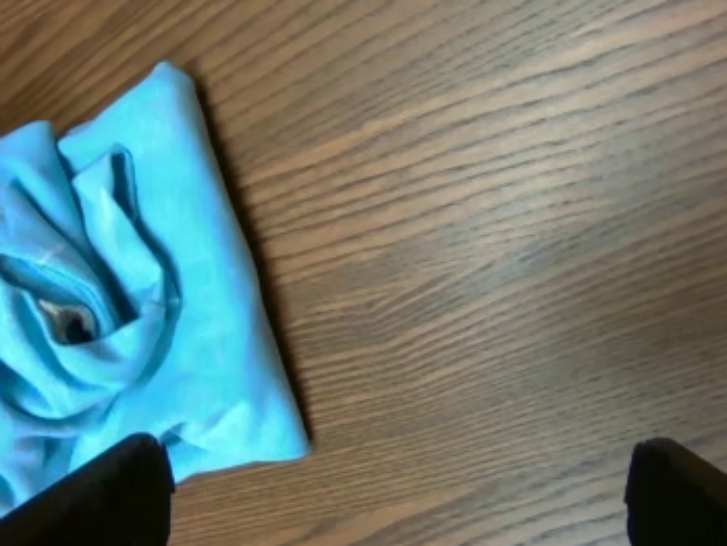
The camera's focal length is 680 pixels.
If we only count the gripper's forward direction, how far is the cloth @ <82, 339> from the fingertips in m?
0.190m
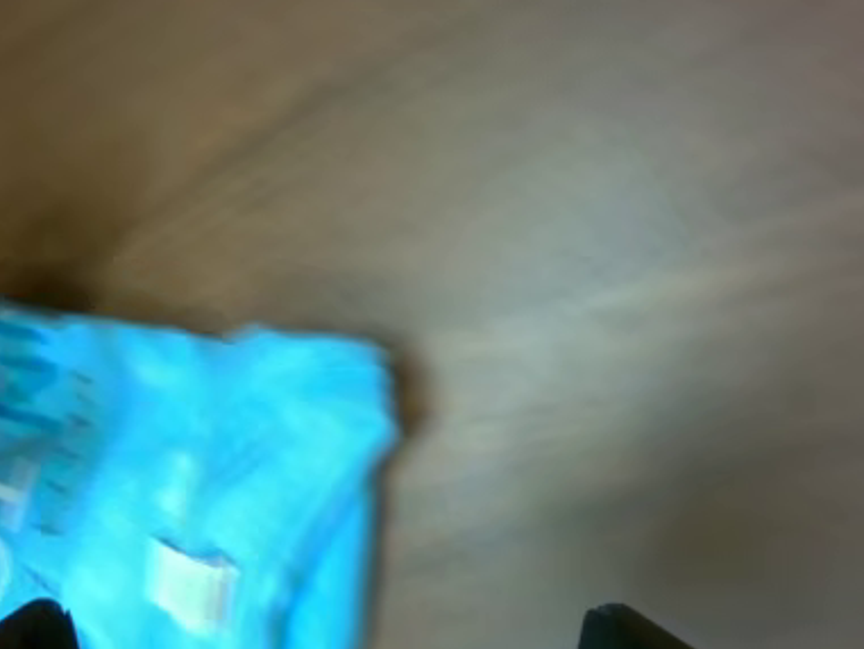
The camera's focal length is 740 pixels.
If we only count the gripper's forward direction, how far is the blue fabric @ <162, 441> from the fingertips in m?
0.198m
